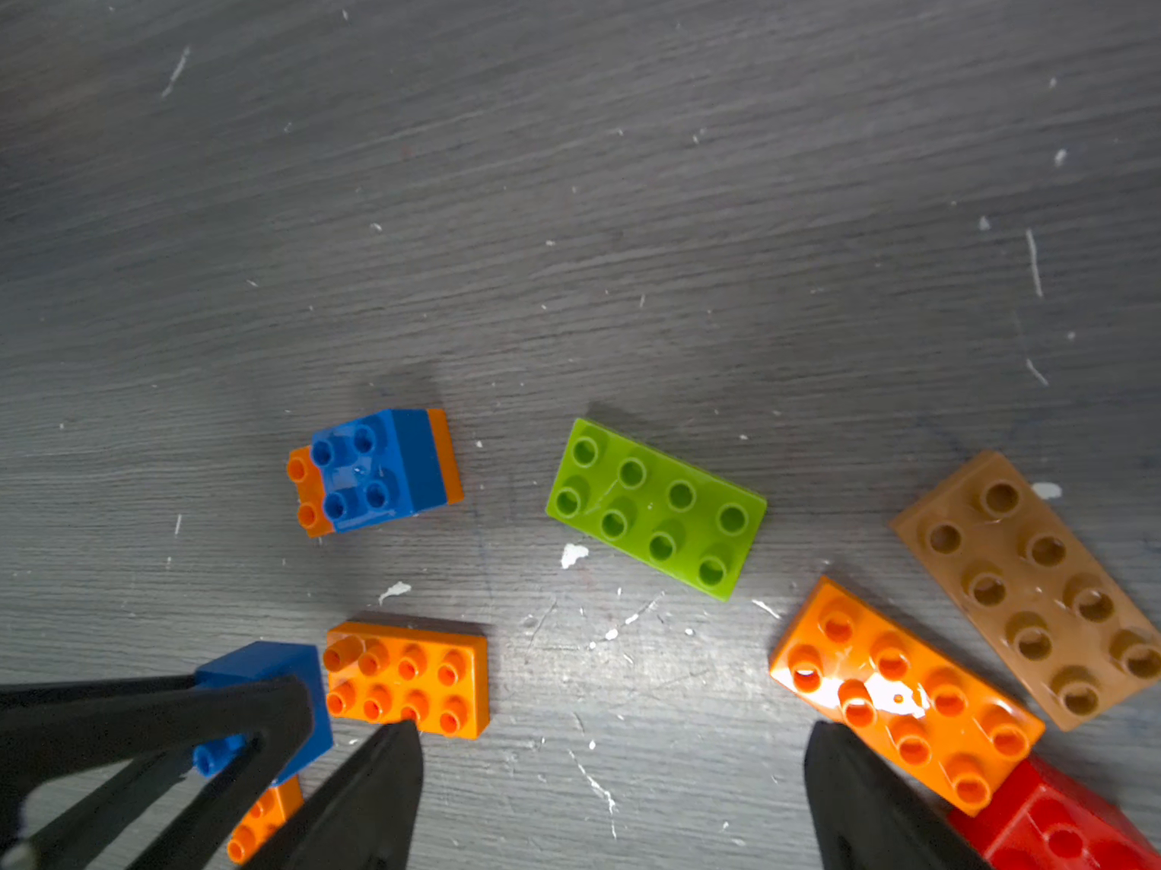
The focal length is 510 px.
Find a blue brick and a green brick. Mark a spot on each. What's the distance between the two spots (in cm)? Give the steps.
Blue brick: pixel (373, 456), depth ~ 15.5 cm
Green brick: pixel (667, 513), depth ~ 15.5 cm
Offset across the image ~ 9.0 cm
Depth offset = 15.5 - 15.5 = 0.0 cm
Distance = sqrt(offset across the image**2 + depth offset**2) = sqrt(9.0**2 + 0.0**2) = 9.0 cm
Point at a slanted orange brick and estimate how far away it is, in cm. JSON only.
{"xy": [920, 709], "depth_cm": 14.0}
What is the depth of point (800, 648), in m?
0.148
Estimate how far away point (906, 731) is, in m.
0.138
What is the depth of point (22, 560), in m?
0.259
